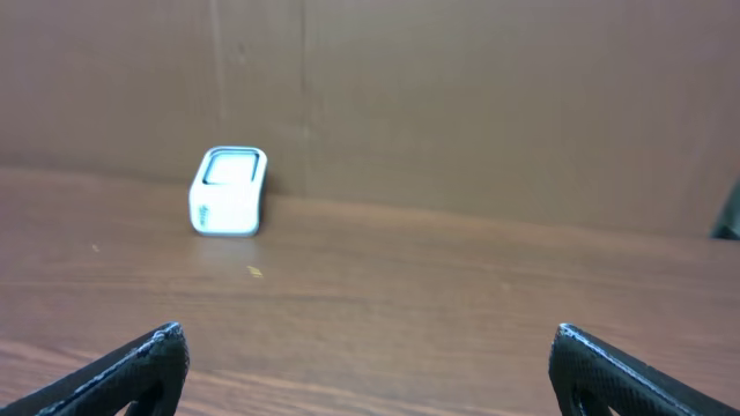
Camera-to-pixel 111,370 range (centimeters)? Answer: around 6.8 centimeters
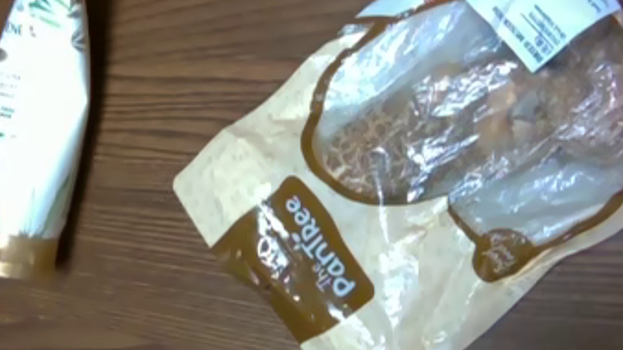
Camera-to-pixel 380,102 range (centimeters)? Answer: around 27.9 centimeters
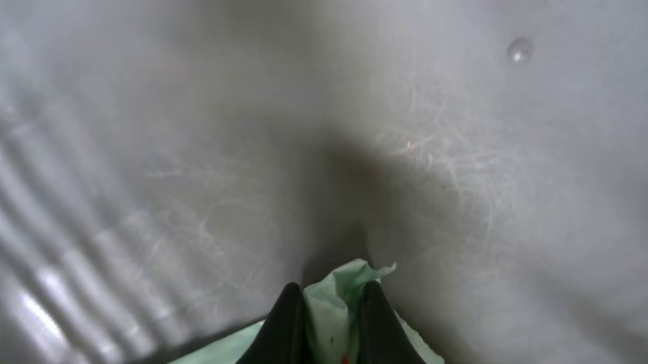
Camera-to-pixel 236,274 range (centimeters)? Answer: around 10.4 centimeters
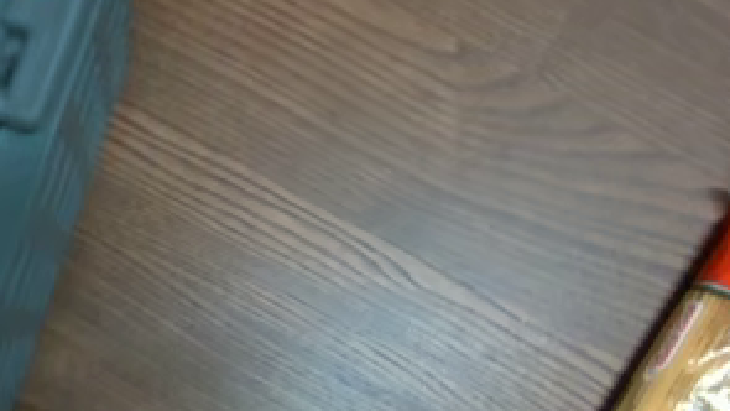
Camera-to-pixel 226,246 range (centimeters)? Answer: around 43.5 centimeters
